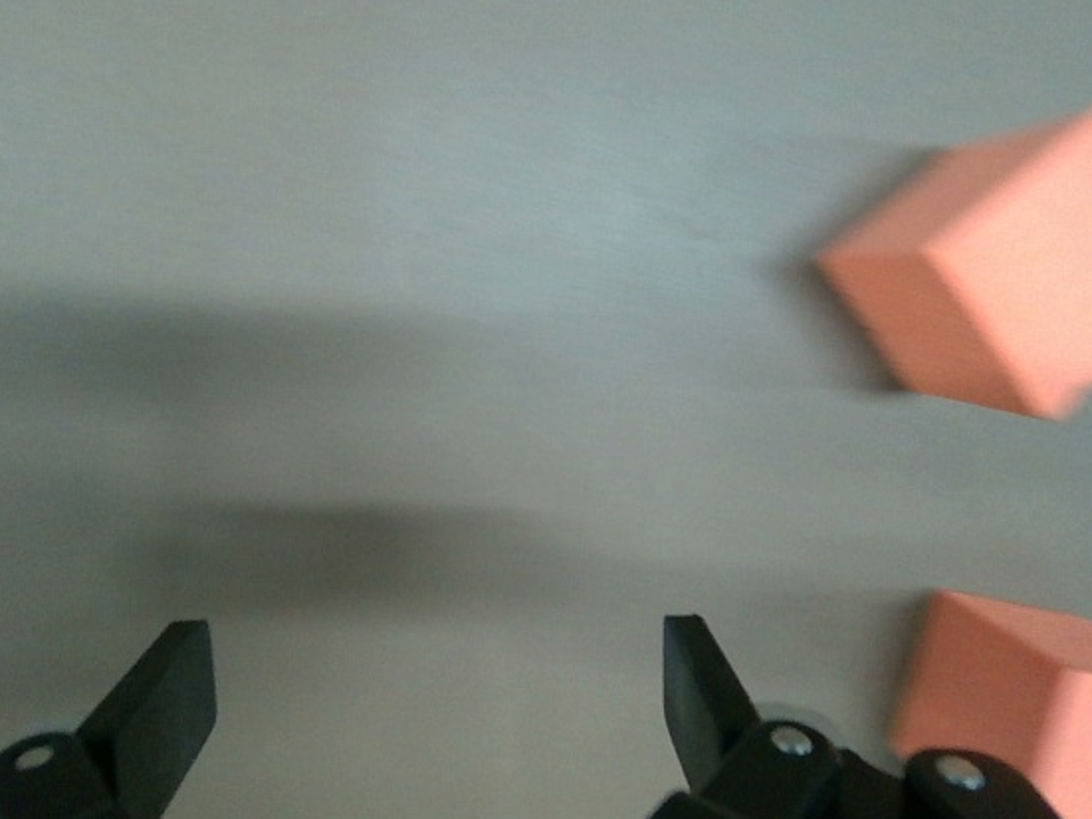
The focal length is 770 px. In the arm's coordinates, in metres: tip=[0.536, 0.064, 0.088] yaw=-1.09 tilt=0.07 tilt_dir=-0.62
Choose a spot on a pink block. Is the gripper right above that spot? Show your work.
Pink block: pixel (982, 278)
Going straight down, the gripper lands at: (438, 504)
Error right in the image: about 0.147 m
Error up in the image: about 0.074 m
Image right, in the arm's axes = (cos(yaw), sin(yaw)) = (cos(-1.09), sin(-1.09)) = (0.462, -0.887)
Image up, in the arm's axes = (-sin(yaw), cos(yaw)) = (0.887, 0.462)
Move = error right * image right + error up * image up = 0.147 * (0.462, -0.887) + 0.074 * (0.887, 0.462) = (0.134, -0.096) m
Goal = tip + move = (0.536, 0.064) + (0.134, -0.096) = (0.670, -0.032) m
Distance to move = sqrt(0.134^2 + (-0.096)^2) = 0.165 m
Lined up (within 0.02 m)? 0.165 >= 0.02, so no
